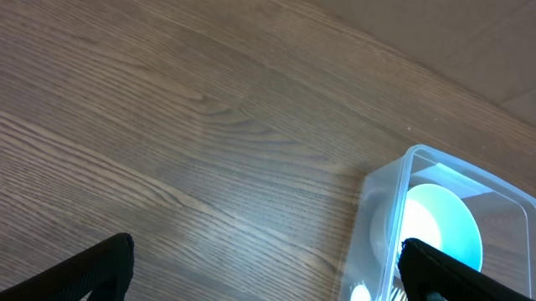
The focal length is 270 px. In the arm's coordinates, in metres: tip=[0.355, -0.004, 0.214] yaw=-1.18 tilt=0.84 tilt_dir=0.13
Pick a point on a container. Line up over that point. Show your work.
Container: pixel (499, 205)
Spot straight below the gripper: (210, 247)
Gap right in the image ~ 0.338 m
Gap up in the image ~ 0.050 m
Image right, in the arm's axes = (cos(yaw), sin(yaw)) = (cos(-1.18), sin(-1.18)) = (0.381, -0.925)
Image up, in the arm's axes = (-sin(yaw), cos(yaw)) = (0.925, 0.381)
Move = gap right * image right + gap up * image up = 0.338 * (0.381, -0.925) + 0.050 * (0.925, 0.381) = (0.175, -0.294) m
Target = tip + move = (0.355, -0.004) + (0.175, -0.294) = (0.530, -0.298) m
Distance to move = sqrt(0.175**2 + (-0.294)**2) = 0.342 m
Lined up to begin with (within 0.02 m)? 0.342 >= 0.02, so no
